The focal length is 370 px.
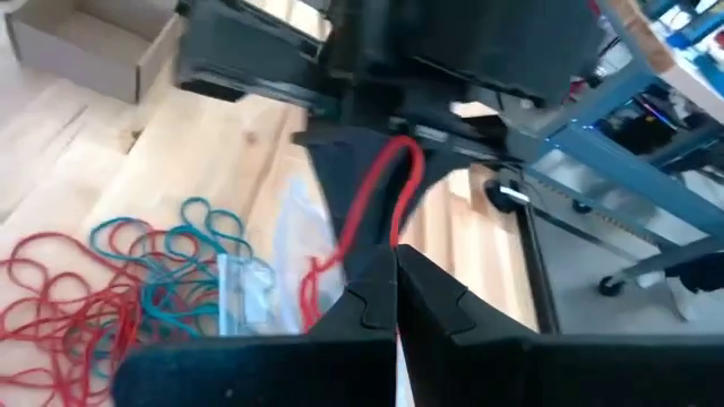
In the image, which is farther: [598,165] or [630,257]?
[630,257]

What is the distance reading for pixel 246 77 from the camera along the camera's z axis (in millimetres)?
120

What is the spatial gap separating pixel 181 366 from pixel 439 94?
15.0cm

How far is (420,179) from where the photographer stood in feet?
0.56

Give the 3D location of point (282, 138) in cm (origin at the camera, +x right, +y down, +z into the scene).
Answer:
(-9.8, -7.8, 45.2)

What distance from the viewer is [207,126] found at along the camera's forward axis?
40.9cm

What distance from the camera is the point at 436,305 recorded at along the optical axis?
69 millimetres

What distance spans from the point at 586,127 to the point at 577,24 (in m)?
1.26

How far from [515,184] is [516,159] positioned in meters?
0.43

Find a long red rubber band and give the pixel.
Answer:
[354, 214]

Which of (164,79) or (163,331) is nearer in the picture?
(163,331)

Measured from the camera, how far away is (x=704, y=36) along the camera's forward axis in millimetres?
1047

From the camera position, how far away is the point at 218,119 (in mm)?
421

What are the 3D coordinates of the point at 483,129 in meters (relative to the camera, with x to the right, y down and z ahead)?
(0.064, -0.038, 0.191)

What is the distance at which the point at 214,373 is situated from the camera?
3.6cm

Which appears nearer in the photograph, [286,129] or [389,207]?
[389,207]

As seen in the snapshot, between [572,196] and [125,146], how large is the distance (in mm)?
1690

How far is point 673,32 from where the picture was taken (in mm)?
1074
